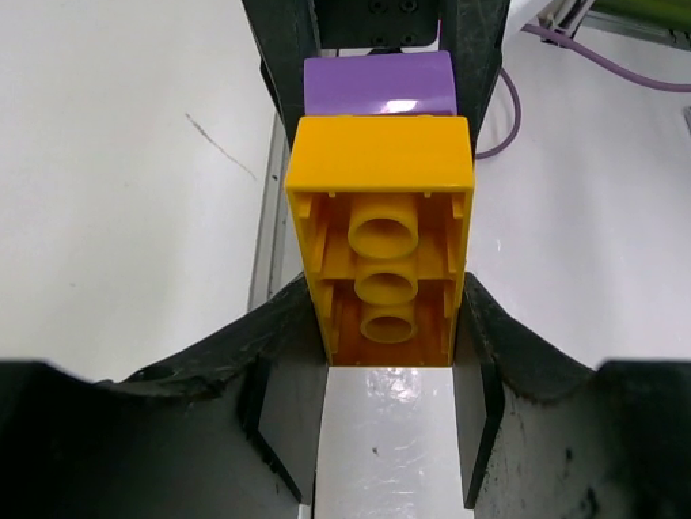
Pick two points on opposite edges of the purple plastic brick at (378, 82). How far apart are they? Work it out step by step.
Actual size ≈ 3.2 cm
Opposite edges: (304, 82), (454, 82)
Apparent size = 454 - 304 = 150 px
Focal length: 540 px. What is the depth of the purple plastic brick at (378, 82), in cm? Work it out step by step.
Distance from the camera = focal length * actual size / apparent size = 540 * 3.2 / 150 = 11.5 cm
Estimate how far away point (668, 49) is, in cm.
82.2
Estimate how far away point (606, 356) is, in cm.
52.7
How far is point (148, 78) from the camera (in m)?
0.54
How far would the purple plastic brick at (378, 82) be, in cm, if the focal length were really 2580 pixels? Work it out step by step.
Distance from the camera = focal length * actual size / apparent size = 2580 * 3.2 / 150 = 55.0 cm
